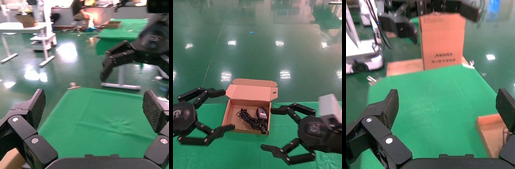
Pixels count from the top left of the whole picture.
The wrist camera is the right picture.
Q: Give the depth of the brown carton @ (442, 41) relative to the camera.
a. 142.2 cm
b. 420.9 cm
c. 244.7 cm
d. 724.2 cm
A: a. 142.2 cm
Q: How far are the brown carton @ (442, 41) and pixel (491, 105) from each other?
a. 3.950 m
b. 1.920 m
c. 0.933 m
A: c. 0.933 m
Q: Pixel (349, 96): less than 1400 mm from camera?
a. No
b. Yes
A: a. No
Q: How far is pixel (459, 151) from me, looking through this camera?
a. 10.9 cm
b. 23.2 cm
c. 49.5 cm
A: c. 49.5 cm
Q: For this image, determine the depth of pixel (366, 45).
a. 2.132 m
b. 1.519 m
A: a. 2.132 m
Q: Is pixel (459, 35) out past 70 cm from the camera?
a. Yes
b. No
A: a. Yes
